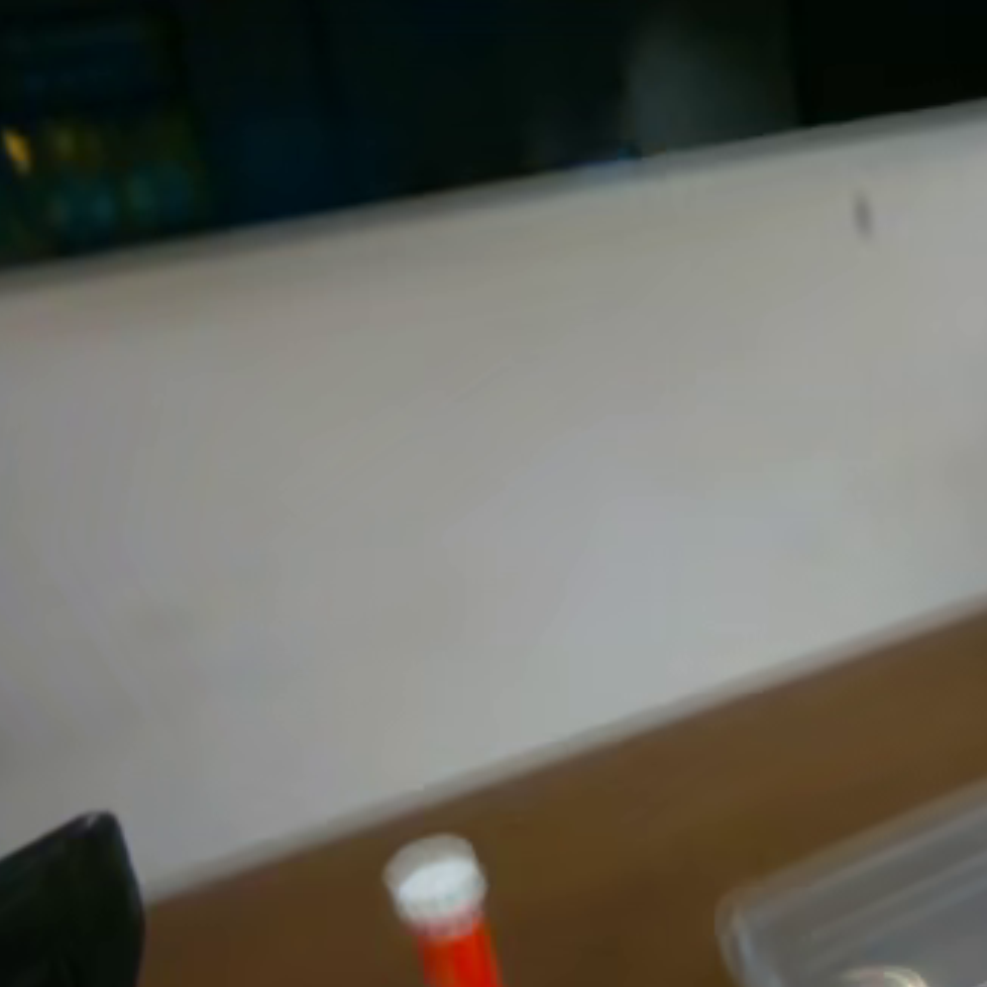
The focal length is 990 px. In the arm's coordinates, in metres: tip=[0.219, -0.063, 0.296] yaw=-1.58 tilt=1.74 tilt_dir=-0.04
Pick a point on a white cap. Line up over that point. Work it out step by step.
White cap: pixel (431, 876)
Going straight down, the gripper lands: below the picture
Error right in the picture ≈ -0.103 m
Error up in the picture ≈ 0.249 m
Picture right, in the arm's axes = (cos(yaw), sin(yaw)) = (cos(-1.58), sin(-1.58)) = (-0.009, -1.000)
Picture up, in the arm's axes = (-sin(yaw), cos(yaw)) = (1.000, -0.009)
Move = error right · picture right + error up · picture up = -0.103 · (-0.009, -1.000) + 0.249 · (1.000, -0.009) = (0.250, 0.101) m
Goal = tip + move = (0.219, -0.063) + (0.250, 0.101) = (0.469, 0.038) m
Length of the move = √(0.250² + 0.101²) = 0.270 m
Already lined up (within 0.02 m)? 0.270 ≥ 0.02, so no
